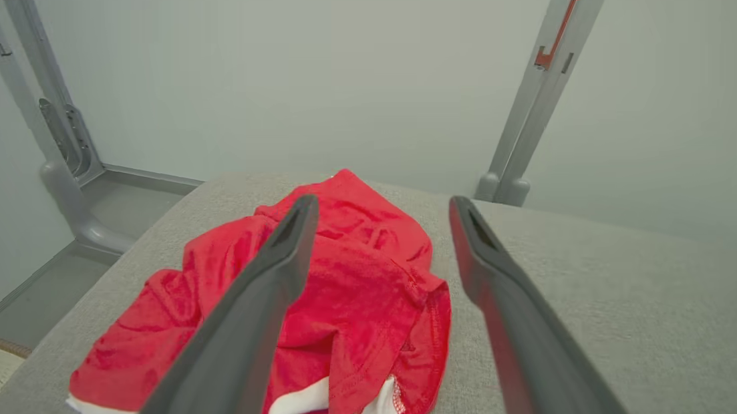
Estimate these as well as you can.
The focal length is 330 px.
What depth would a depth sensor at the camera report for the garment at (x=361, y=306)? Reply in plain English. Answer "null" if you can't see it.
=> 245 mm, roughly.
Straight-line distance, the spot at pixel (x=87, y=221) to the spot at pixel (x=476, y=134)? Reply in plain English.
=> I'd say 820 mm.
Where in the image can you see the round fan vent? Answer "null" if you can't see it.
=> null
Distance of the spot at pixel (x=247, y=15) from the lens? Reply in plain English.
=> I'd estimate 580 mm.
